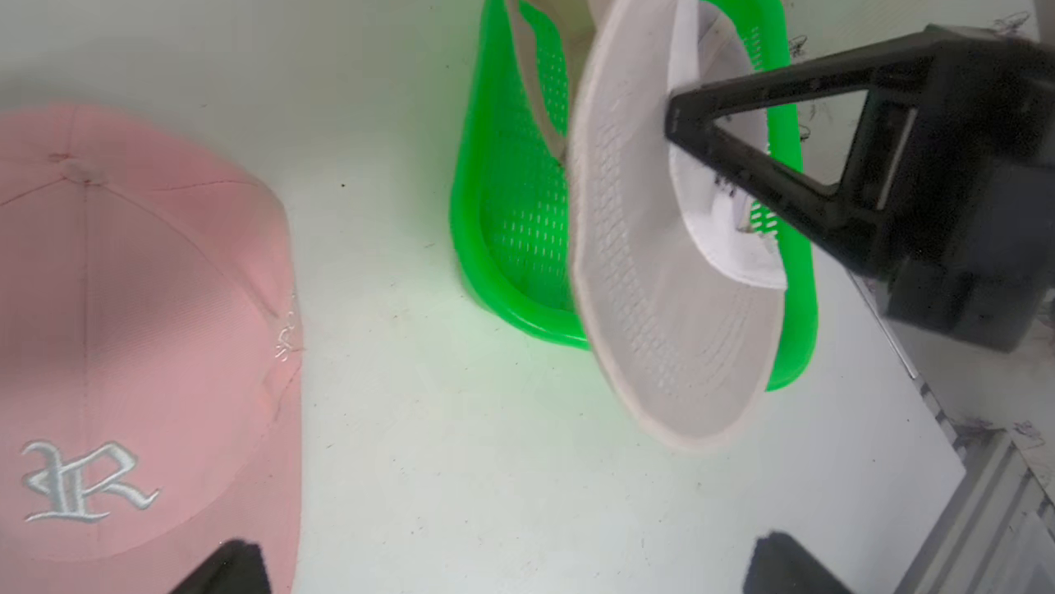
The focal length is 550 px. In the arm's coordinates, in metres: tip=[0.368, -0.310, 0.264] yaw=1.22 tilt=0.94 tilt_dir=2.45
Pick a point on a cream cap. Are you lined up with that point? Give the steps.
Cream cap: at (662, 310)
Spot straight below the gripper: (327, 518)
Offset right in the image ≈ 0.086 m
Offset up in the image ≈ 0.068 m
Image right, in the arm's axes = (cos(yaw), sin(yaw)) = (cos(1.22), sin(1.22)) = (0.344, 0.939)
Image up, in the arm's axes = (-sin(yaw), cos(yaw)) = (-0.939, 0.344)
Move = offset right × image right + offset up × image up = 0.086 × (0.344, 0.939) + 0.068 × (-0.939, 0.344) = (-0.034, 0.104) m
Target = tip + move = (0.368, -0.310) + (-0.034, 0.104) = (0.334, -0.206) m
Length of the move = √((-0.034)² + 0.104²) = 0.109 m
Lined up (within 0.02 m)? 0.109 ≥ 0.02, so no
